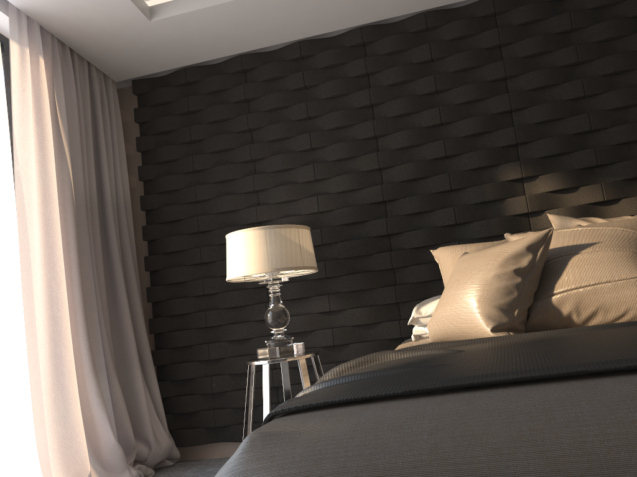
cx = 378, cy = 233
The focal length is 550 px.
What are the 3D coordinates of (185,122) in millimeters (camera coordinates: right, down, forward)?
(-1267, -724, 3583)

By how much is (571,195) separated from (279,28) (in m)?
1.96

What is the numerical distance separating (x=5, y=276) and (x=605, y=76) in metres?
3.18

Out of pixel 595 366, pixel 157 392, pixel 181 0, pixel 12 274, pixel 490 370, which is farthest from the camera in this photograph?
pixel 157 392

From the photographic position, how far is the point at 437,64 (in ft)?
10.7

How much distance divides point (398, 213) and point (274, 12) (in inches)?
52.9

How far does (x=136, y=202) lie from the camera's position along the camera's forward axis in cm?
366

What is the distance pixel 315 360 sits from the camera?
268 centimetres

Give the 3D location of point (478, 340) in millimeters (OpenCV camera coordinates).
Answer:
(312, 335, 1710)

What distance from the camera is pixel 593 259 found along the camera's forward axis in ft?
6.50

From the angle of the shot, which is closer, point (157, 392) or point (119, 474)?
point (119, 474)

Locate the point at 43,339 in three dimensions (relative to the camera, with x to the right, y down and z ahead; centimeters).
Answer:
(-162, 52, 265)

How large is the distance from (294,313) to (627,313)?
196 cm

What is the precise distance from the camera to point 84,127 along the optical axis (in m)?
3.19

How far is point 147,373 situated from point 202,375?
33cm

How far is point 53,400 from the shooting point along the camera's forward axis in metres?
2.63

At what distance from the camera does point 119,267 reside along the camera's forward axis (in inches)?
127

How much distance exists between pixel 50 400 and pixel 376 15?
2.70 m

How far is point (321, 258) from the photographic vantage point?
3.29 m

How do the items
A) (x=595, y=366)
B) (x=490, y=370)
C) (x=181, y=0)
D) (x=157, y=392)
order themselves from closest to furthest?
1. (x=595, y=366)
2. (x=490, y=370)
3. (x=181, y=0)
4. (x=157, y=392)

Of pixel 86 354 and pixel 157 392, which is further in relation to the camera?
pixel 157 392

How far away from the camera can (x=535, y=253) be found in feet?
6.55
